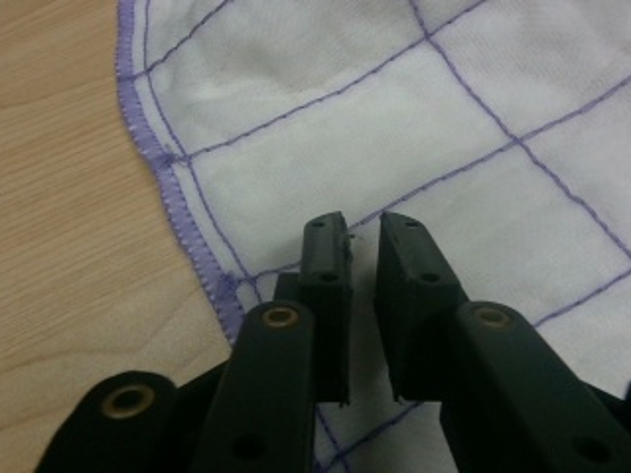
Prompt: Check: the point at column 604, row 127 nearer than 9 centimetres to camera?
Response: no

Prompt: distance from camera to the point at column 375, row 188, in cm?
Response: 12.4 centimetres

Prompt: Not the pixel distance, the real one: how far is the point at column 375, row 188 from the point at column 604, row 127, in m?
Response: 0.071 metres

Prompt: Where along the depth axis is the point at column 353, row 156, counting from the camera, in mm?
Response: 130 millimetres

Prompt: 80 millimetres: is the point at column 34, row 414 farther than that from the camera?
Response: yes

